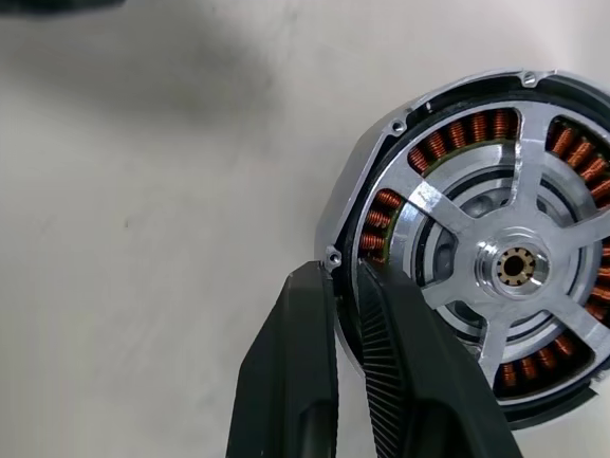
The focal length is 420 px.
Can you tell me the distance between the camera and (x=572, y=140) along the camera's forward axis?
0.096 metres

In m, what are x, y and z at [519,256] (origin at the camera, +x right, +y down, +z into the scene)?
(0.047, 0.006, 0.093)

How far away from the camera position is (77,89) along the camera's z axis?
12.0cm

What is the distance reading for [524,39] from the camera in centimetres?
15.6

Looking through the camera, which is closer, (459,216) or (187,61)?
(459,216)

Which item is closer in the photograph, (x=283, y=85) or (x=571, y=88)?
(x=571, y=88)

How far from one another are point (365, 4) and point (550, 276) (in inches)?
4.25

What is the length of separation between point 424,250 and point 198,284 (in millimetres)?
65

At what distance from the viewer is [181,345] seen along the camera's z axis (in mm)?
120

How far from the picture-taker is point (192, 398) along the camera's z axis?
11.9cm

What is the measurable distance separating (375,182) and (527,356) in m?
0.055

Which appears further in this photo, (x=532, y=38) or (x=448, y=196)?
(x=532, y=38)

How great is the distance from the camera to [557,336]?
101mm

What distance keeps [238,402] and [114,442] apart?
7.8 centimetres

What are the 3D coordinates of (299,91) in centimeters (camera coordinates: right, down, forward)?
(-0.2, -4.5, 13.7)

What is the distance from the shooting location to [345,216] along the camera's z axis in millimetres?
95

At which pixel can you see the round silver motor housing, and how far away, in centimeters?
[478, 259], 9.3 centimeters

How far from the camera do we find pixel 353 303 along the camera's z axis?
3.87 inches

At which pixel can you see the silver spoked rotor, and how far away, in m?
(514, 266), 0.094 m
